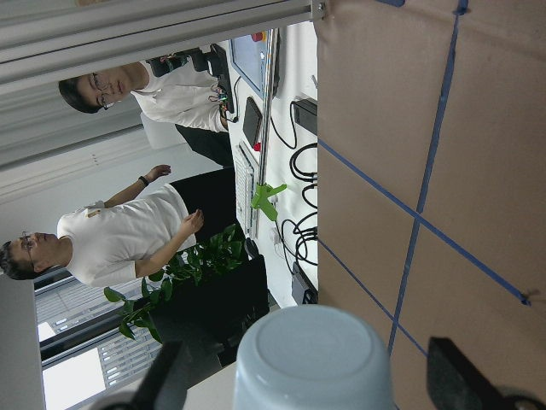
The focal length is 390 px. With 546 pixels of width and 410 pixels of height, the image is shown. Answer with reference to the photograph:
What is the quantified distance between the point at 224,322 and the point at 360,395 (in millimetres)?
1014

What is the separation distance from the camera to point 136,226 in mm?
1576

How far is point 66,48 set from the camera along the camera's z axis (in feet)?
1.330

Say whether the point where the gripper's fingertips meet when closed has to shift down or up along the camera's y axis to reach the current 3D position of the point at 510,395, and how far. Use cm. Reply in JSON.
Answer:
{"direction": "down", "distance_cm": 18.1}

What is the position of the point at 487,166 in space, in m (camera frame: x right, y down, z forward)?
(0.211, -0.036, 0.396)

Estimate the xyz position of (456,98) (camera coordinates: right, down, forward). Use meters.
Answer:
(0.181, -0.105, 0.399)

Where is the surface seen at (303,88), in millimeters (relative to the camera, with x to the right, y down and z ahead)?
(51, -231, 799)

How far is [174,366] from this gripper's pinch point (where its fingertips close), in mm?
54

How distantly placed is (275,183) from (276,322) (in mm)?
980

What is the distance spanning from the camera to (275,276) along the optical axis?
1477 mm

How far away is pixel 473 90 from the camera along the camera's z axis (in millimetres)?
380

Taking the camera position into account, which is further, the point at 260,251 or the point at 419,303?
the point at 260,251

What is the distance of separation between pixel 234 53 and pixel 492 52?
742 millimetres

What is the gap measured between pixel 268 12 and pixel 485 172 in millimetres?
311

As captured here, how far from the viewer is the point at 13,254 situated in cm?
140.7

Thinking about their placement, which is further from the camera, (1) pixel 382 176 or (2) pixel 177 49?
(1) pixel 382 176

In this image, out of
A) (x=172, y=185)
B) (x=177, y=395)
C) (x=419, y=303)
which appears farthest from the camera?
(x=172, y=185)

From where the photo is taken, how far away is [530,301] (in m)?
0.410

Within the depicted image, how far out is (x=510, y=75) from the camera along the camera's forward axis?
1.118 ft

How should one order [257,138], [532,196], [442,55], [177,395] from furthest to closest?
[257,138] > [442,55] > [532,196] > [177,395]

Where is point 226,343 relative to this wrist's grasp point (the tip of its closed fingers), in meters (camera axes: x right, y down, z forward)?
(-0.159, 0.349, 0.982)

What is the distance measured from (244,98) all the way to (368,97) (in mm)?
649

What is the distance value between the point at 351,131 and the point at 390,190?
10.5 cm

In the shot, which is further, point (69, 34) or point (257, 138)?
point (257, 138)

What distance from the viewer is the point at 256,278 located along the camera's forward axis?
106.0 centimetres

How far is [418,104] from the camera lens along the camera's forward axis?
1.471 feet

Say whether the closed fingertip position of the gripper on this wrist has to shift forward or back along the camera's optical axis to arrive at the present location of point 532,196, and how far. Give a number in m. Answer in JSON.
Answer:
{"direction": "forward", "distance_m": 0.205}
